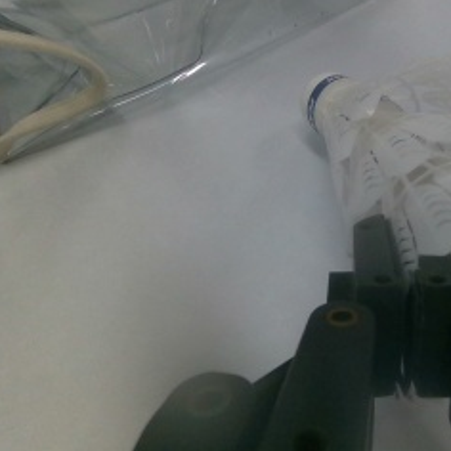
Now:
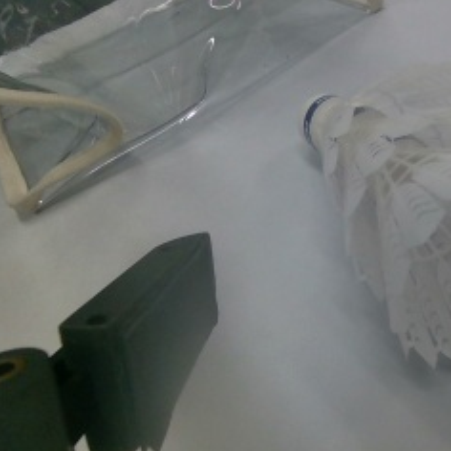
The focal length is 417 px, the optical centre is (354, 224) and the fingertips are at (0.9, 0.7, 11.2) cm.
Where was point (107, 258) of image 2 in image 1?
[76, 225]
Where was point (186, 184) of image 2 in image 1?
[171, 152]
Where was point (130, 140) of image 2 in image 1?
[115, 96]
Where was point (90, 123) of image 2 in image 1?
[73, 71]
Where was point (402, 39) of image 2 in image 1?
[421, 21]
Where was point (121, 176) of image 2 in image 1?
[101, 134]
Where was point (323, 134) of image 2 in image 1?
[332, 118]
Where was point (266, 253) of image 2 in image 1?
[252, 239]
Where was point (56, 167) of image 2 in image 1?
[31, 115]
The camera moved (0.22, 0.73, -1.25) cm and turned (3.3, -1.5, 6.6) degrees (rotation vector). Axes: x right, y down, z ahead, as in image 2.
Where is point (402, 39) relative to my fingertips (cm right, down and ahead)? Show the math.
In image 1: (421, 21)
Lens distortion: small
With the camera's turn undone = (421, 21) rotated by (-3.3, 1.5, -6.6) degrees = (408, 42)
Shift in x = 408 - 402 = 6 px, too small to triangulate
Depth ≈ 24.5 cm
Right of the camera = (x - centre x) * depth / focal length = (402 - 354) * 24.5 / 417 = 2.8 cm
Down from the camera = (y - centre y) * depth / focal length = (39 - 224) * 24.5 / 417 = -10.9 cm
Offset = (right, down, depth) - fingertips = (2.8, -10.9, 24.5) - (0.9, 0.7, 11.2) = (1.9, -11.6, 13.3) cm
Between the fingers? no
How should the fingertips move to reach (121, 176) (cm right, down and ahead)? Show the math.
In image 1: (101, 134)
Lens distortion: small
With the camera's turn undone = (101, 134) rotated by (-3.3, 1.5, -6.6) degrees = (111, 188)
Shift in y = 188 - 176 = 12 px
Pixels from centre = 188 - 224 = -36 px
Depth = (focal length * move down - pixels from centre * move ahead) / shift = (417 * 0.73 - (-36) * (-1.25)) / 12 = (304.41 - 45) / 12 = 259.41 / 12 = 21.6 cm
Right of the camera = (x - centre x) * depth / focal length = (121 - 354) * 21.6 / 417 = -12.1 cm
Down from the camera = (y - centre y) * depth / focal length = (176 - 224) * 21.6 / 417 = -2.5 cm
Offset = (right, down, depth) - fingertips = (-12.1, -2.5, 21.6) - (0.9, 0.7, 11.2) = (-13.0, -3.2, 10.4) cm
Between the fingers? no
